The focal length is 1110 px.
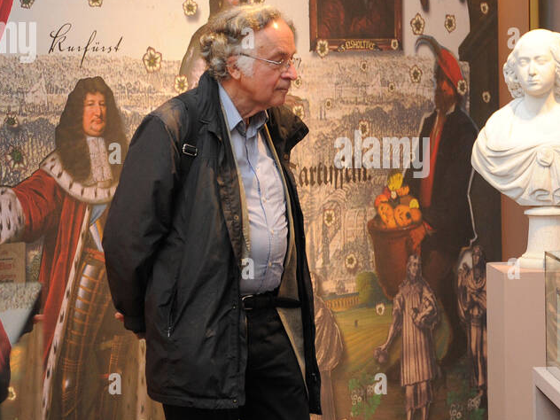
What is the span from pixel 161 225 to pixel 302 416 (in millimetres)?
708

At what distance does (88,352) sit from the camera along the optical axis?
4.73 m

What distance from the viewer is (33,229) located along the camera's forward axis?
463cm

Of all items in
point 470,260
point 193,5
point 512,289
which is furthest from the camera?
point 470,260

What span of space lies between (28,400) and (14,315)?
7.0 inches

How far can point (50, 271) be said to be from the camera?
4.67 meters

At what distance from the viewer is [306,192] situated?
5299 millimetres

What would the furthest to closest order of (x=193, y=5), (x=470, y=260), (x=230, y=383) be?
(x=470, y=260)
(x=193, y=5)
(x=230, y=383)

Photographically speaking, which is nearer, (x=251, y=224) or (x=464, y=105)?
(x=251, y=224)

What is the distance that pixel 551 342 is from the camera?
3315mm

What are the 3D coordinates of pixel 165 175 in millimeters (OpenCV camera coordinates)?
(-304, -94, 2995)

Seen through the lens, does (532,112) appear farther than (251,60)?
Yes

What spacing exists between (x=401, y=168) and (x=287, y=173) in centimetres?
234

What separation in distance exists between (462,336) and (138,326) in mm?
2979

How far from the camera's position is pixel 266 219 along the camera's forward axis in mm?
3107

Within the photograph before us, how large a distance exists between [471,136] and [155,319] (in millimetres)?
3117

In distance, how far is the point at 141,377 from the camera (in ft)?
15.8

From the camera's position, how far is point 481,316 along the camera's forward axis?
5898 millimetres

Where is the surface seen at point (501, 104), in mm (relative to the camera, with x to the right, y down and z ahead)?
(1202, -575, 5920)

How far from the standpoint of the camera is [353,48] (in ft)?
17.7

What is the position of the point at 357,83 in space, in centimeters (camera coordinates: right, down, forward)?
(38, -62, 541)

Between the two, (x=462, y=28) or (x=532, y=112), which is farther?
(x=462, y=28)

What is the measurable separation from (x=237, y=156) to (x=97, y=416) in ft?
6.53
